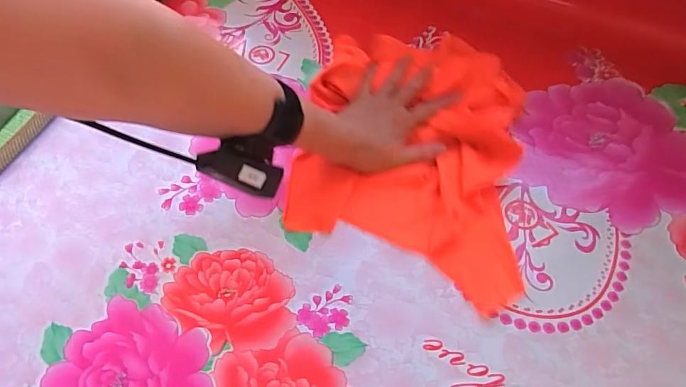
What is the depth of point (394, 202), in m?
0.45
